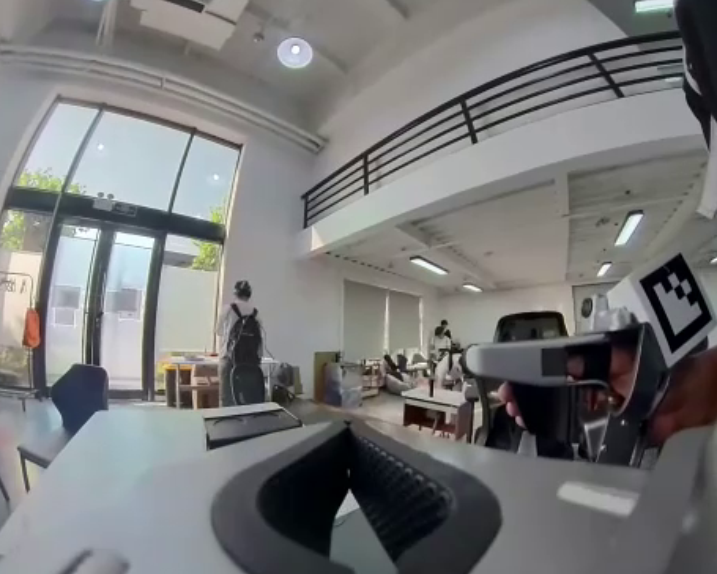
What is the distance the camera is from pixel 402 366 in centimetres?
597.0

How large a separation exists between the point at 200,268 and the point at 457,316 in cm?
639.6

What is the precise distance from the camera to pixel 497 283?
611.7 centimetres

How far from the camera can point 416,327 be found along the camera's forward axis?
666.9cm

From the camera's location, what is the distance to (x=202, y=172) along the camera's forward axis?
345.7cm

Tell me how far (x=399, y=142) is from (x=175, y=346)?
14.428 ft

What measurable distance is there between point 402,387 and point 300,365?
2.524m

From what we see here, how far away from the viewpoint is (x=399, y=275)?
21.043 feet

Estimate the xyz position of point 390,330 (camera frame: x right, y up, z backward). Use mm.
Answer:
(801, -1092, -5918)

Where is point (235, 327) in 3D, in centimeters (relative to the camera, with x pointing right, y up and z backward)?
(-114.5, -36.4, -203.8)

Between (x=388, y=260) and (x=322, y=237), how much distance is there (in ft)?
6.022

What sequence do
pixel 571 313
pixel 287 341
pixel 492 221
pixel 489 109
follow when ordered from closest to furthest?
pixel 489 109, pixel 492 221, pixel 287 341, pixel 571 313

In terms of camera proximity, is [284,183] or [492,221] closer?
[492,221]

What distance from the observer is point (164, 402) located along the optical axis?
2565 millimetres

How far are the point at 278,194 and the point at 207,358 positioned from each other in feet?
10.183

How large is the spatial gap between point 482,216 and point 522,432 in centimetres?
295.2

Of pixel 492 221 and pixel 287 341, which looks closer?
pixel 492 221

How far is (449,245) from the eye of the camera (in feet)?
13.396

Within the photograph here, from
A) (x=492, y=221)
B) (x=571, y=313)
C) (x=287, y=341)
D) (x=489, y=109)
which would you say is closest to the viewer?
(x=489, y=109)

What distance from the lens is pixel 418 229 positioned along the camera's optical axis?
3439mm

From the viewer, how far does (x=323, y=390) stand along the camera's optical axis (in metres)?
4.130

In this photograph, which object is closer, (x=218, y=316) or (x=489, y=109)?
(x=489, y=109)

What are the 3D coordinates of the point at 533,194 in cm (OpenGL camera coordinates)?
(208.1, 113.0, -242.9)
